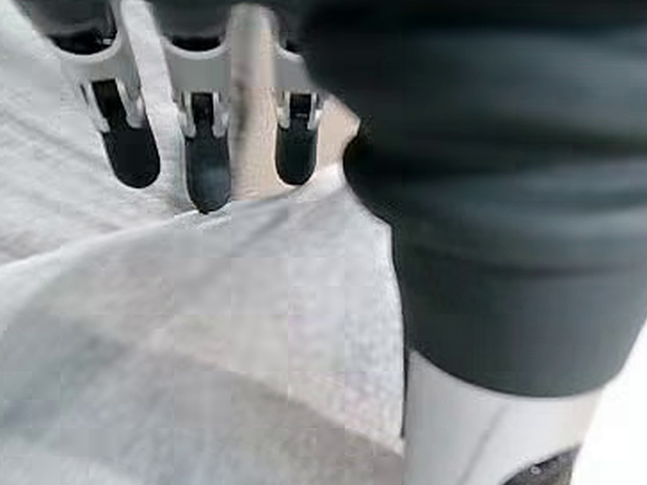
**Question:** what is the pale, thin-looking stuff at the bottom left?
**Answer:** a whitish sheet of cloth or similar material

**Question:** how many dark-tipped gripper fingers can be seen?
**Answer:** there are three dark-tipped fingers.

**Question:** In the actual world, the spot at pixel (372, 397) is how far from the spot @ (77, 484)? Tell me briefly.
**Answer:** approx 6.1 cm

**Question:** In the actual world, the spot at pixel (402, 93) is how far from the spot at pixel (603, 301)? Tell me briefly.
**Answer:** ~3.3 cm

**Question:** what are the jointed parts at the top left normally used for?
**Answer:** gripping things

